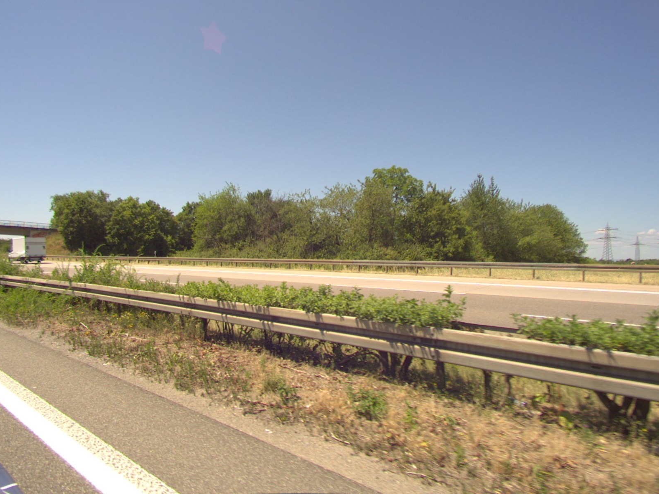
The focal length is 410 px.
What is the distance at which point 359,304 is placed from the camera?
38.5ft

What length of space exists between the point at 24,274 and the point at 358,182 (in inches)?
1330

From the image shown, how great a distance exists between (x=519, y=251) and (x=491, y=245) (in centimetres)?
474

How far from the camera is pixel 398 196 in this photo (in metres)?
48.7

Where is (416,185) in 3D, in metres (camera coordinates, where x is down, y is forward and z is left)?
(-7.44, 51.75, -10.72)

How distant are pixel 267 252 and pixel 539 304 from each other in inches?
1372

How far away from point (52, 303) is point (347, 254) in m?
29.5

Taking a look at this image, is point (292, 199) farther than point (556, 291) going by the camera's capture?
Yes

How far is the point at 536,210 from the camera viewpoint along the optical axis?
7051 cm

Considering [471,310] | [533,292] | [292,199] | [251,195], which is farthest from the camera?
[251,195]

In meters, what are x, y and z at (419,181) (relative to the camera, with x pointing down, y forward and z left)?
(-7.76, 50.68, -10.78)

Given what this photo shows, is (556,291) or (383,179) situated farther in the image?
(383,179)

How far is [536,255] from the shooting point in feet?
262

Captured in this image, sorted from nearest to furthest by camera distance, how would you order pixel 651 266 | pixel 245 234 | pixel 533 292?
pixel 533 292
pixel 651 266
pixel 245 234

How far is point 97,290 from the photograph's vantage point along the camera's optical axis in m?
8.42

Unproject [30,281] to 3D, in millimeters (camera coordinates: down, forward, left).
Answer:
(911, 10710, 8167)

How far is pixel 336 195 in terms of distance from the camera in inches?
1861

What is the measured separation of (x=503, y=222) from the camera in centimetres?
6135

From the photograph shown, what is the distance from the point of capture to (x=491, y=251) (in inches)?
2457

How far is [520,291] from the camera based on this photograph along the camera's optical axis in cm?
1469

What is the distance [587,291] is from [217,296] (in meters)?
12.5

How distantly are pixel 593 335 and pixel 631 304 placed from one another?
10.4 metres

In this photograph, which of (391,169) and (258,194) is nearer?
(391,169)
